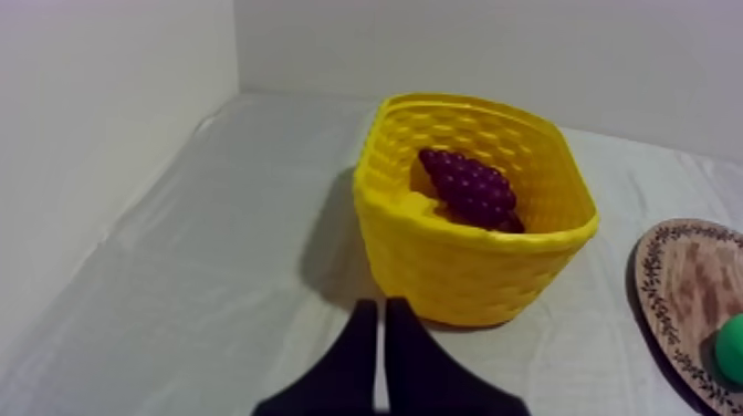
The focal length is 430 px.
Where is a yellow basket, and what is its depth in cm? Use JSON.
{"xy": [468, 272], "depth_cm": 28.5}
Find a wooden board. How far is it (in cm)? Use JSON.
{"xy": [690, 249], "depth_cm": 38.9}
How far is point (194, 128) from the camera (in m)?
0.589
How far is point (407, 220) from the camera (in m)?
0.276
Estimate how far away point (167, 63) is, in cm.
48.7
